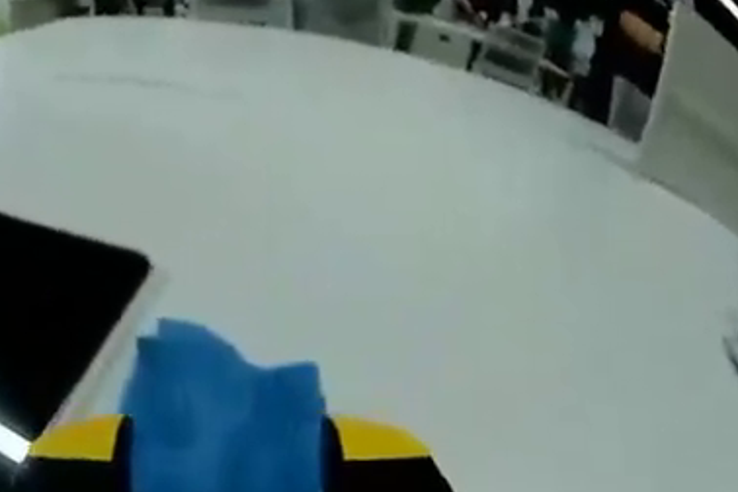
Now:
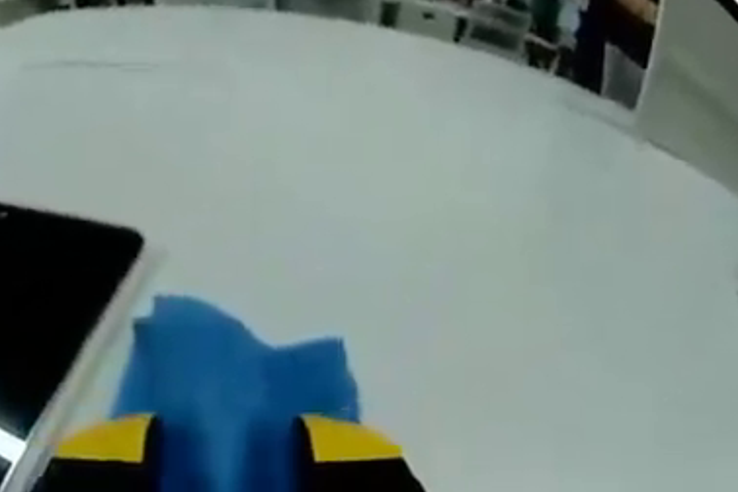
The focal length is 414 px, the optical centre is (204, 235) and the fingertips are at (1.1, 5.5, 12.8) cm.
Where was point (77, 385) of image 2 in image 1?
[85, 393]
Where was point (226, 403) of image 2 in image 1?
[214, 414]
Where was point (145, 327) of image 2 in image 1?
[148, 343]
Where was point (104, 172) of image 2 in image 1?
[117, 194]
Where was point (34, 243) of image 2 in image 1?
[49, 259]
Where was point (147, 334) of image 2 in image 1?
[149, 350]
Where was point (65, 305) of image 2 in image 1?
[77, 320]
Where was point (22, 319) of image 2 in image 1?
[37, 330]
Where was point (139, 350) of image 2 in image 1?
[141, 364]
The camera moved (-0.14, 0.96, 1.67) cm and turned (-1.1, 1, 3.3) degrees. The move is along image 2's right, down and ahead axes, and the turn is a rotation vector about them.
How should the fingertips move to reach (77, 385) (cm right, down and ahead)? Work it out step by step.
In image 1: (85, 393)
Lens distortion: large, but it has little effect on this depth
Corrected for the turn = (85, 393) rotated by (1.1, -1, -3.3) degrees = (87, 391)
Parallax in x = 87 - 77 = 10 px
Pixels from centre = 87 - 204 = -117 px
Depth = (focal length × move right - pixels from centre × move ahead) / parallax = (414 × (-0.14) - (-117) × 1.67) / 10 = (-57.96 - (-195.39)) / 10 = 137.43 / 10 = 13.7 cm
Right of the camera ≈ -4.6 cm
Down from the camera ≈ 5.4 cm
From the fingertips = (right, down, depth) - fingertips = (-4.6, 5.4, 13.7) - (1.1, 5.5, 12.8) = (-5.7, -0.1, 0.9) cm
Between the fingers? no
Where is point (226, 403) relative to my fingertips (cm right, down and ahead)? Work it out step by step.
In image 1: (214, 414)
Lens distortion: small
Corrected for the turn = (214, 414) rotated by (1.1, -1, -3.3) degrees = (217, 404)
Parallax in x = 217 - 226 = -9 px, too small to triangulate
Depth by eye ≈ 10.8 cm
Right of the camera ≈ 0.6 cm
Down from the camera ≈ 4.7 cm
From the fingertips = (right, down, depth) - fingertips = (0.6, 4.7, 10.8) - (1.1, 5.5, 12.8) = (-0.5, -0.8, -2.0) cm
Between the fingers? yes
